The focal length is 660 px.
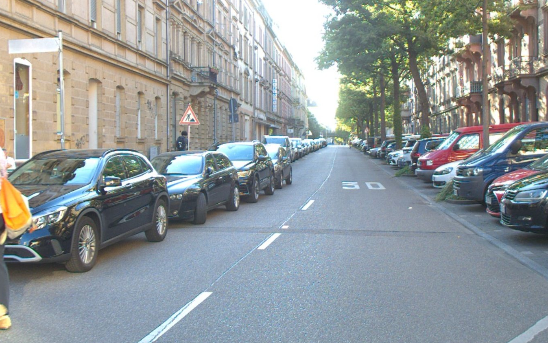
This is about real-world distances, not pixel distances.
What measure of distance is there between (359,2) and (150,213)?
20.1m

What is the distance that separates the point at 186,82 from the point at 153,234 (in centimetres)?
2795

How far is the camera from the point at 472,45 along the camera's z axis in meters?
50.6

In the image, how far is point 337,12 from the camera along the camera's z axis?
99.7 ft

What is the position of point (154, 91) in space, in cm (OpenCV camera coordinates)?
(-590, -377, 3208)

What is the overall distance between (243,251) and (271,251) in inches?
16.4

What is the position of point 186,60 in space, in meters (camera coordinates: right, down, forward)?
(-5.26, -6.39, 39.24)

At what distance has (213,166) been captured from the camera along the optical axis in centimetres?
1506

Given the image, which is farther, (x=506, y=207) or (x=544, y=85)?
(x=544, y=85)

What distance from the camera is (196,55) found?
136ft

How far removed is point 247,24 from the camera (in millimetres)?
64560

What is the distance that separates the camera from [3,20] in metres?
17.2

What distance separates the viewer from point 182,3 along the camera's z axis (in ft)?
124

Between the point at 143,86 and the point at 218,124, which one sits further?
the point at 218,124

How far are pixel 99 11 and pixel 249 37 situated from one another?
41936 millimetres

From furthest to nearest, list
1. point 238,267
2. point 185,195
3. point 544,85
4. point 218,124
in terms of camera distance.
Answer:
point 218,124, point 544,85, point 185,195, point 238,267

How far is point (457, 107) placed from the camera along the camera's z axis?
61.7 metres

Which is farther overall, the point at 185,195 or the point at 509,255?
the point at 185,195

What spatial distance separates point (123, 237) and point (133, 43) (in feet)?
67.9

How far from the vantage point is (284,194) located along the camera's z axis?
2077cm

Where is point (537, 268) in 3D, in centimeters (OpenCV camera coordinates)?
(339, 118, 868)

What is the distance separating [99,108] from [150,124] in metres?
6.29

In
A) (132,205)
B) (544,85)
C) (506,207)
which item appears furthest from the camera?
(544,85)
